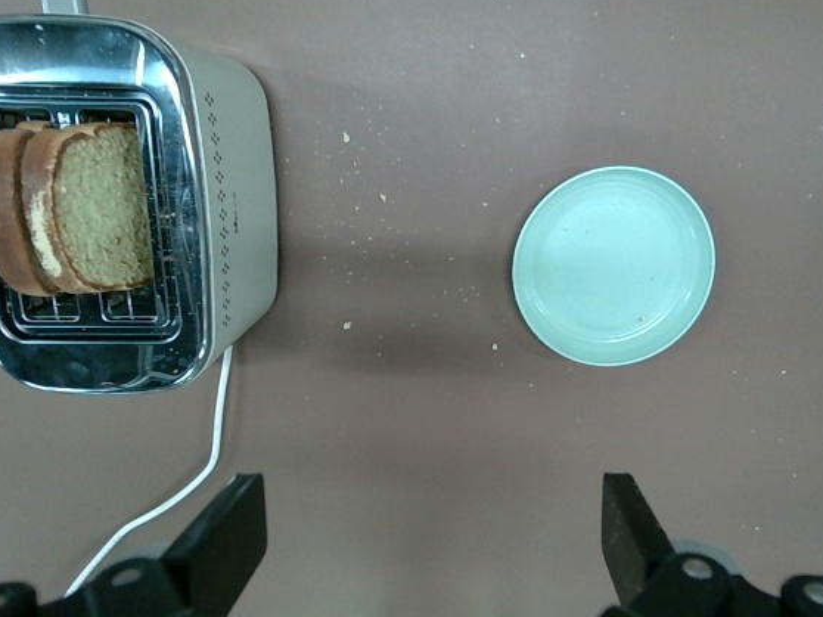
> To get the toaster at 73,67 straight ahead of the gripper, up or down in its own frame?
To aim directly at the toaster at 73,67, the end effector must shift, in its own frame, up.
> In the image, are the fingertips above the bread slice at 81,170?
No.
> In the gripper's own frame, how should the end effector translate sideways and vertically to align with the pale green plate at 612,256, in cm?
The gripper should go 14.9 cm to the right and 3.9 cm up.
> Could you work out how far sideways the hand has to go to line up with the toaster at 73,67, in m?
Around 0.236 m to the left.
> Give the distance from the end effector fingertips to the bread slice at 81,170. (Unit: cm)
Roughly 30.8 cm.
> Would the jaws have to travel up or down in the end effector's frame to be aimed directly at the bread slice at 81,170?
In the tool frame, the vertical direction toward the bread slice at 81,170 is up.
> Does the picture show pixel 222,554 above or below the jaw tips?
Pixel 222,554 appears below the jaw tips in the picture.
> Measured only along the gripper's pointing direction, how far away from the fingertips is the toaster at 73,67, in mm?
199 mm more.
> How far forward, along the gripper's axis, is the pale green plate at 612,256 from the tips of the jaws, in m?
Approx. 0.411 m.
